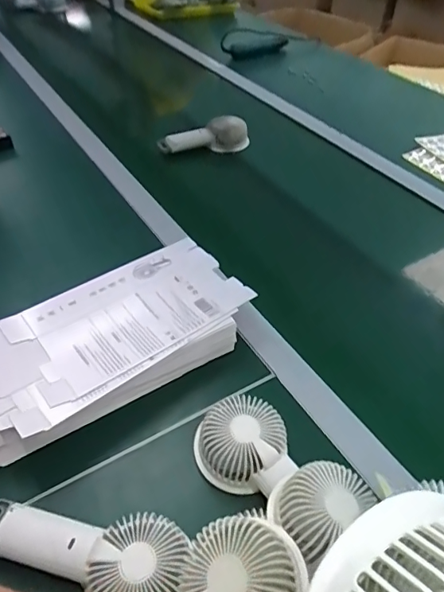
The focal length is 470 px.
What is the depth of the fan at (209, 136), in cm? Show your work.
Opposite edges: (157, 141), (249, 141)
True size: about 17.7 cm
Size in pixels = 249 - 157 = 92 px
Distance from the camera = focal length * true size / size in pixels = 470 * 17.7 / 92 = 90.4 cm
